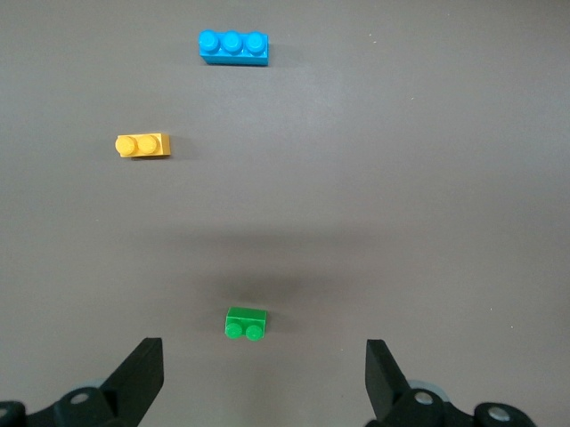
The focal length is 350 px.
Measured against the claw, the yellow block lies left.
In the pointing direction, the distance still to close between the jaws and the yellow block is 336 mm.
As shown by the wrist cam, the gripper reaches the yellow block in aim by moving up.
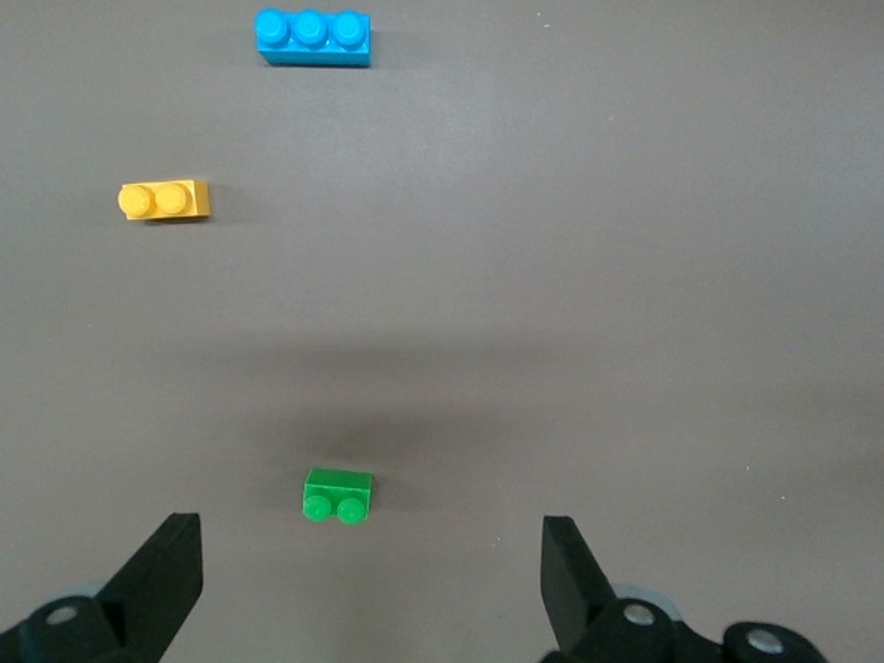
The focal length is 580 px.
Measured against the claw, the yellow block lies left.
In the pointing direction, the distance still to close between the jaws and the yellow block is 341 mm.
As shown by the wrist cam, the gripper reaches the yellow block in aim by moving up.
